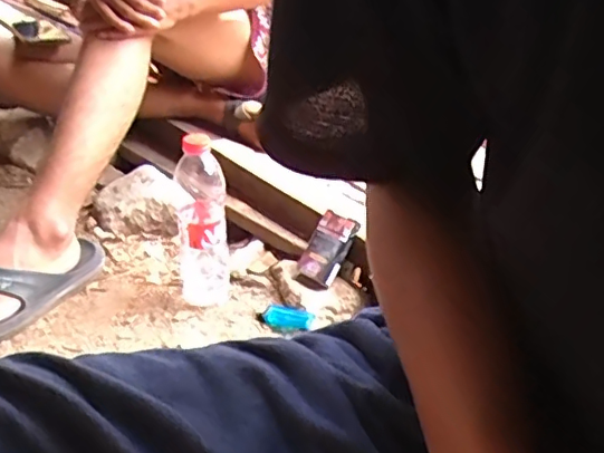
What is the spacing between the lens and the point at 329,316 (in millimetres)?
820

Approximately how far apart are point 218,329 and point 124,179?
14.14 inches

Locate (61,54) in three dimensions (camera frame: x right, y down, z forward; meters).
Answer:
(-0.391, -0.281, 1.028)

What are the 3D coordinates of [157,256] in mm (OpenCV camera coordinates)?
(-216, 44, 944)

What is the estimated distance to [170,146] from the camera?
1092 mm

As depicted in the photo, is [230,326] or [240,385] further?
[230,326]

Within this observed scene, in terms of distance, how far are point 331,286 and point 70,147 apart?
1.237 ft

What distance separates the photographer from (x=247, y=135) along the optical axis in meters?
1.072

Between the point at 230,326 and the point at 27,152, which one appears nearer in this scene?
the point at 230,326

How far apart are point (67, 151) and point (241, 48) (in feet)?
1.325

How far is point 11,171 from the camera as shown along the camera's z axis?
1.075 metres

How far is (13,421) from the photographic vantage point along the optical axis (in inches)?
11.46

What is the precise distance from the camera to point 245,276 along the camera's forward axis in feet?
2.895

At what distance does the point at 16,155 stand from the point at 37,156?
0.131ft

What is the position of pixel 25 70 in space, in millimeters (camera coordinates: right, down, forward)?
(-519, -292, 1182)

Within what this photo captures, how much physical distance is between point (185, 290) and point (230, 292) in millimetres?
60

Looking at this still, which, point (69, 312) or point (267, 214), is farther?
point (267, 214)

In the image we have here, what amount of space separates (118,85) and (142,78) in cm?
5.7

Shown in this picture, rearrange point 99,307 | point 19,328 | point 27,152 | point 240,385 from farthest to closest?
point 27,152, point 99,307, point 19,328, point 240,385

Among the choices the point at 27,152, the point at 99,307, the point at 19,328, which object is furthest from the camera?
the point at 27,152

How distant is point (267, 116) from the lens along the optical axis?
30.2 centimetres

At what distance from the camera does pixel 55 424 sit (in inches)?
11.59

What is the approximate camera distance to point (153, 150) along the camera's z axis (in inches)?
42.08
